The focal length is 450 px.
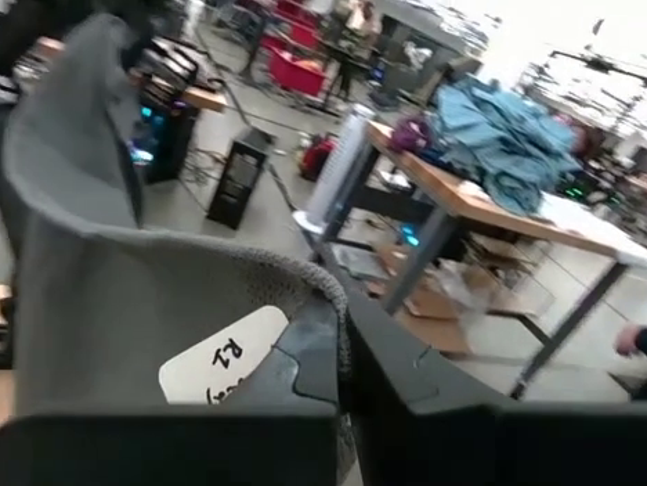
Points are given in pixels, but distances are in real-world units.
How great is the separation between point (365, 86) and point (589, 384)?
13.302ft

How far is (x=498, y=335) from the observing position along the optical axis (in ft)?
9.969

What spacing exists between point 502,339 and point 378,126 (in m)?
1.774

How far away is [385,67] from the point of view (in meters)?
5.432

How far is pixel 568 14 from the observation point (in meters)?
4.582

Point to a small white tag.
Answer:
[221, 357]

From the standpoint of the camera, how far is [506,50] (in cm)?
498.9

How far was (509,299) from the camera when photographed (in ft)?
7.988

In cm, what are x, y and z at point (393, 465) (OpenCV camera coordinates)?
(1.0, 3.3, 6.7)

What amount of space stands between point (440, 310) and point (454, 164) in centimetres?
75.8

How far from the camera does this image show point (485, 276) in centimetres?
256.5

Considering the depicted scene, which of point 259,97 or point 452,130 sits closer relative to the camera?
point 452,130

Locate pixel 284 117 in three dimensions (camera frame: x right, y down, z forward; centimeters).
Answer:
(-48.3, -151.7, 536.7)

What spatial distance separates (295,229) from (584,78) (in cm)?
299.1

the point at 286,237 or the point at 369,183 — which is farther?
the point at 286,237

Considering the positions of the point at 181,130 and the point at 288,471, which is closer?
the point at 288,471

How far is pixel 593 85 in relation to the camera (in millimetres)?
4093

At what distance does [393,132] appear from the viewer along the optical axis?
6.148 ft
